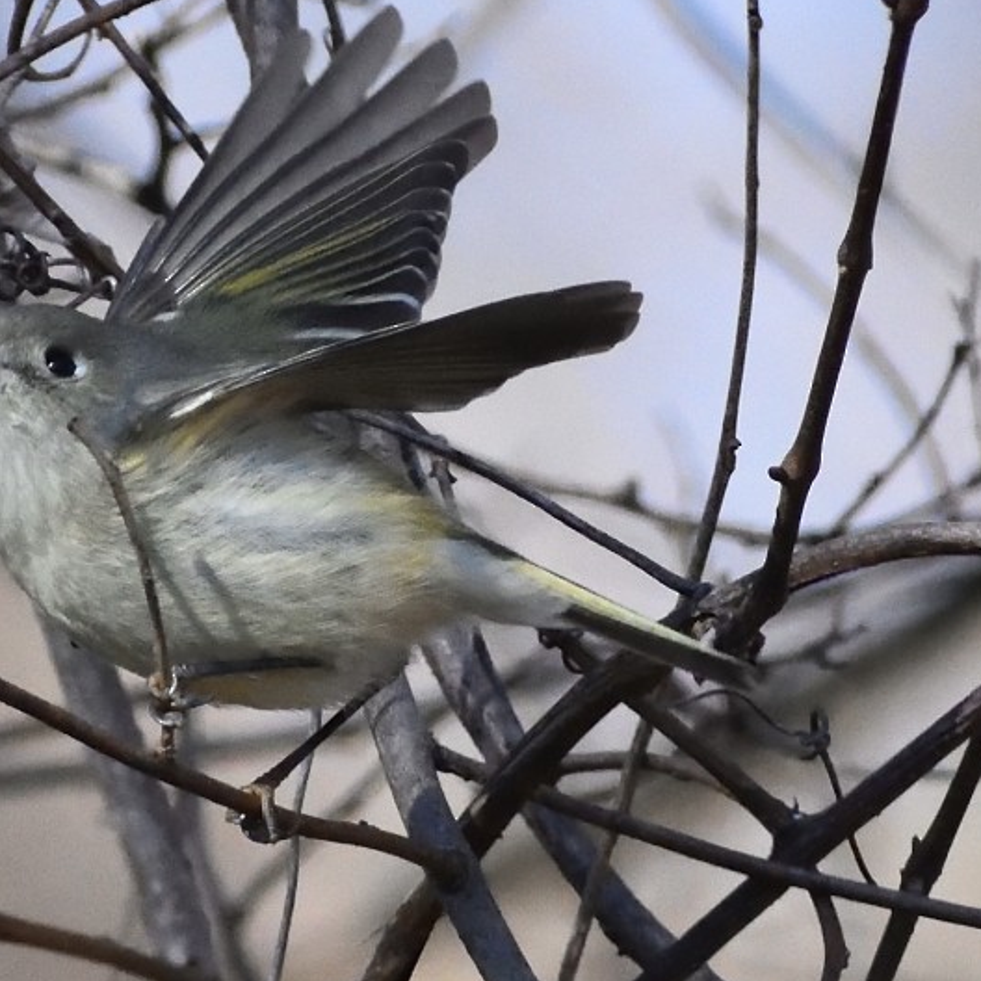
The 3D distance between the spot at (277, 469) and the ruby-crowned kinglet at (261, 407) comes to 10 millimeters.
In camera coordinates, the ruby-crowned kinglet has a depth of 377 millimeters.
The photo places the spot at (13, 418) at a depth of 382 millimeters.
The camera depth at the spot at (277, 469) is 383 millimeters.
The direct distance between the spot at (13, 418) and the spot at (196, 238) works out to 49 millimeters.
The spot at (140, 584) is at a depth of 370 millimeters.
The spot at (196, 238) sits 419 millimeters from the camera.
